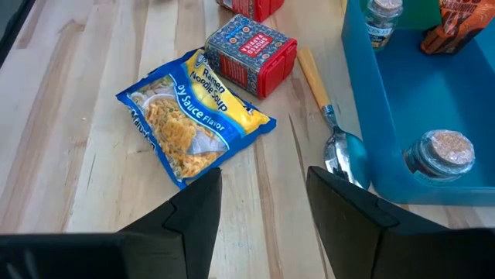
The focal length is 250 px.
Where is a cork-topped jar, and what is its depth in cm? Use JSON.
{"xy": [438, 157], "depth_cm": 18.4}
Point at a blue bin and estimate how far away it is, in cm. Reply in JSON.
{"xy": [421, 93], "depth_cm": 28.5}
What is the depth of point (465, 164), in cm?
18.1
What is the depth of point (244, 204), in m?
0.232
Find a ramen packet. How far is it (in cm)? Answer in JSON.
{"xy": [198, 124], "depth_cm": 23.6}
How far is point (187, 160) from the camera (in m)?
0.226
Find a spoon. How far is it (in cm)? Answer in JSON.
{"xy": [346, 157], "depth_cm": 24.3}
